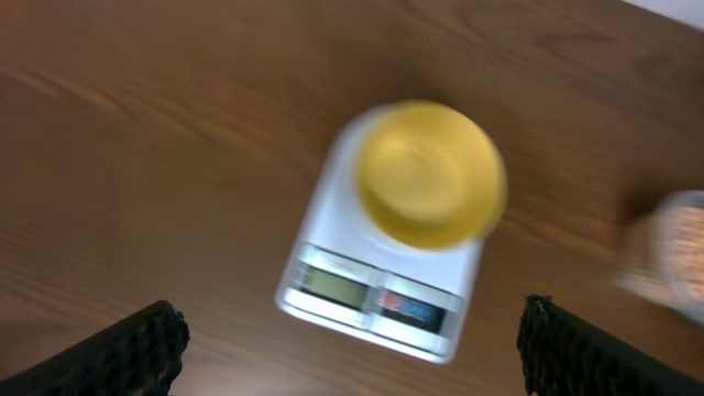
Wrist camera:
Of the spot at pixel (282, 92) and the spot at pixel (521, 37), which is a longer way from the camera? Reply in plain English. It would be the spot at pixel (521, 37).
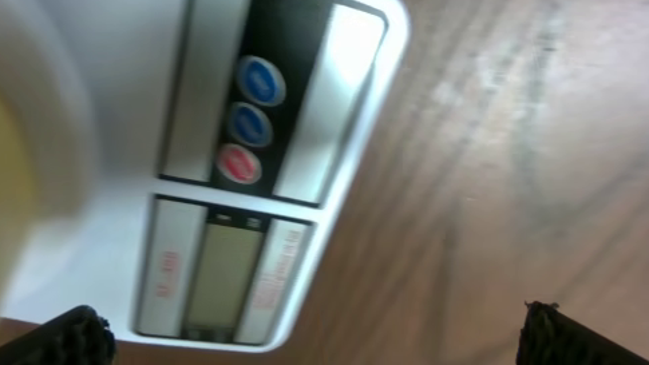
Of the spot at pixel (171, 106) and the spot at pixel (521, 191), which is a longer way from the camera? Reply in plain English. It would be the spot at pixel (521, 191).
